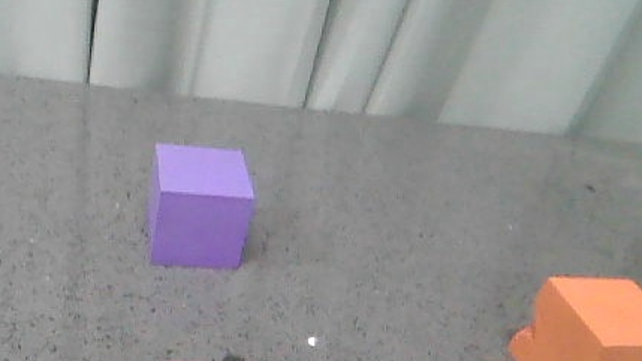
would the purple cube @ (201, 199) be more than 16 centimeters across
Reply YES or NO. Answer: NO.
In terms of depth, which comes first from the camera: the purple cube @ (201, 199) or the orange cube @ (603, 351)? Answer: In this photo, of the purple cube @ (201, 199) and the orange cube @ (603, 351), the one closer to the camera is the orange cube.
